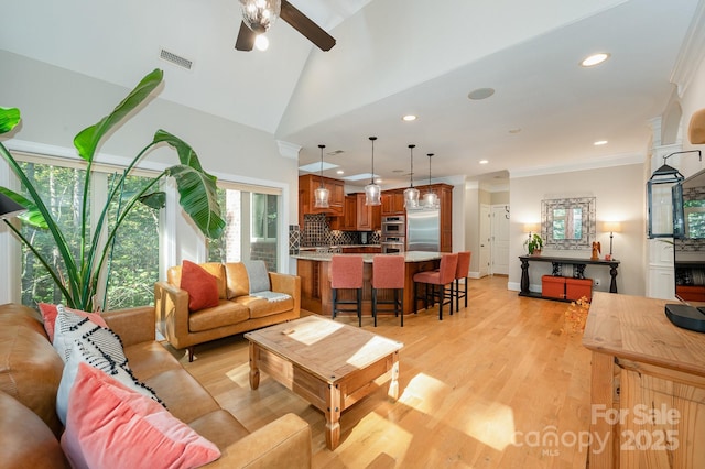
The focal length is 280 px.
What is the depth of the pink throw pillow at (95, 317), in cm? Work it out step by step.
Edge pixels: (44, 328), (100, 313)
Physical size ≈ 32.1 cm
Apparent size = √((100 - 44)² + (328 - 313)²) = 58 px
Depth = focal length × physical size / apparent size = 280 × 32.1 / 58 = 155.0 cm
